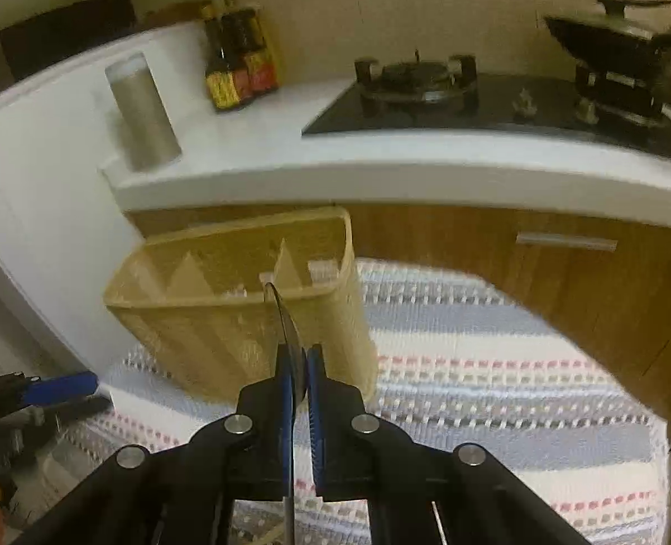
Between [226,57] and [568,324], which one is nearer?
[568,324]

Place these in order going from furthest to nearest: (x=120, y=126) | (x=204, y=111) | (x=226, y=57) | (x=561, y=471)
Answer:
(x=204, y=111)
(x=226, y=57)
(x=120, y=126)
(x=561, y=471)

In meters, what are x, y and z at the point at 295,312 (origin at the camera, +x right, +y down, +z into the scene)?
(-0.022, 0.022, 0.189)

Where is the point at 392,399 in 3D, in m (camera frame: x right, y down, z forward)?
(0.049, 0.106, 0.273)

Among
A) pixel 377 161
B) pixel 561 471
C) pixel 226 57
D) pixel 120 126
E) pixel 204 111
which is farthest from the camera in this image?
pixel 204 111

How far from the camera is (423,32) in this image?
0.685 metres

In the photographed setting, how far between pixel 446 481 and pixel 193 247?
0.245 m

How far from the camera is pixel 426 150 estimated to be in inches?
14.09

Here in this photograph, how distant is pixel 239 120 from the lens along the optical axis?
0.631 metres

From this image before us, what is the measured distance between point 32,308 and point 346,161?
50.7 centimetres

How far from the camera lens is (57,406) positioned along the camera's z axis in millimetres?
159

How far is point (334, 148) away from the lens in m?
0.404

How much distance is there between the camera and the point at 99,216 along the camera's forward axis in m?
0.489

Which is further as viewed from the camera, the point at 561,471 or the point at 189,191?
the point at 189,191

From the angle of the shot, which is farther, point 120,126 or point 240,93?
point 240,93

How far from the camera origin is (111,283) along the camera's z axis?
0.229 m

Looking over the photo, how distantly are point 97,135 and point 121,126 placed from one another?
61 millimetres

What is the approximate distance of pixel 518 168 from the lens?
307 mm

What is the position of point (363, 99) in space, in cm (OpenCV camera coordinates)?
(5.4, -30.2, 54.8)

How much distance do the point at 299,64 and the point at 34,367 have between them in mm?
1085

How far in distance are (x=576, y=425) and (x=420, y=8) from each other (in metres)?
0.878

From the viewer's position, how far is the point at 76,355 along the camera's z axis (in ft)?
1.473

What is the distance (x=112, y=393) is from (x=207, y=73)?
692 mm
